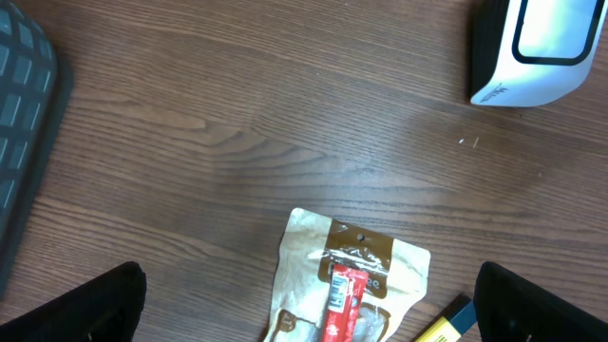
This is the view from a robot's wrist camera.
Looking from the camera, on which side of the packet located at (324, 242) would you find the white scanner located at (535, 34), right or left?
Right.
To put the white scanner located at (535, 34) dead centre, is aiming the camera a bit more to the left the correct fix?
No.
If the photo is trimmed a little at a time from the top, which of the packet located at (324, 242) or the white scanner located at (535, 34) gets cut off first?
The white scanner.
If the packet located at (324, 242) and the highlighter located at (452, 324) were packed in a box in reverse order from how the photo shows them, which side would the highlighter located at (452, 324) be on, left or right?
Left.
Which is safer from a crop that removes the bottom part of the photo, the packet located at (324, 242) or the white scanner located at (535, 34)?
The white scanner.
